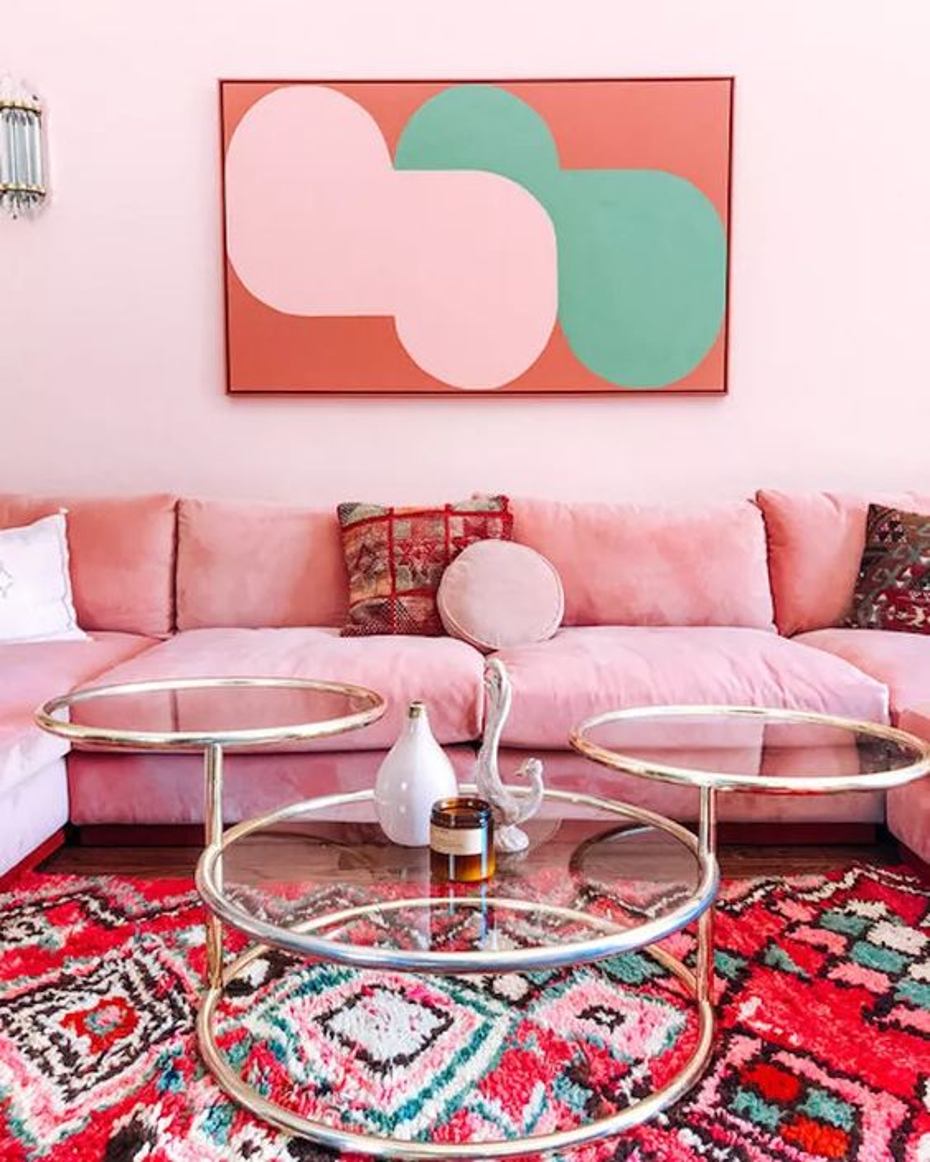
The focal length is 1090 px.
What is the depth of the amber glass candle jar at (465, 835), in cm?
137.9
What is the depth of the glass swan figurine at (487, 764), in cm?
152.5
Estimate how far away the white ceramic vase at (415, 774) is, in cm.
150.0
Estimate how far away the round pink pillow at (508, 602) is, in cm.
273.4
